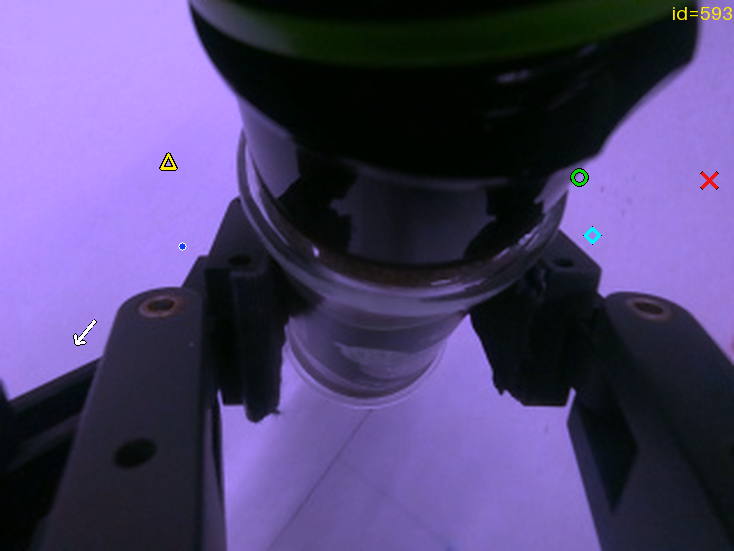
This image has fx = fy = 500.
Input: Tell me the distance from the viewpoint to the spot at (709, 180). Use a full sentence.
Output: From where the picture was taken, the spot at (709, 180) is about 8.6 in away.
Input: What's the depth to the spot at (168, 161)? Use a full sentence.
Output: Along the camera's viewing axis, the spot at (168, 161) is 7.8 in out.
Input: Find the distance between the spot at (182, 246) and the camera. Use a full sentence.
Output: From the viewpoint of this photo, the spot at (182, 246) is 7.1 in away.
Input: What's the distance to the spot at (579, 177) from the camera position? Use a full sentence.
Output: The image puts the spot at (579, 177) at a depth of 8.3 in.
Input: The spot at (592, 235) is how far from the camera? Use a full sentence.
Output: Judging by eye, the spot at (592, 235) is 7.9 in from the camera.
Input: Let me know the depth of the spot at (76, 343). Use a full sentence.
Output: The spot at (76, 343) has a depth from the camera of 6.4 in.
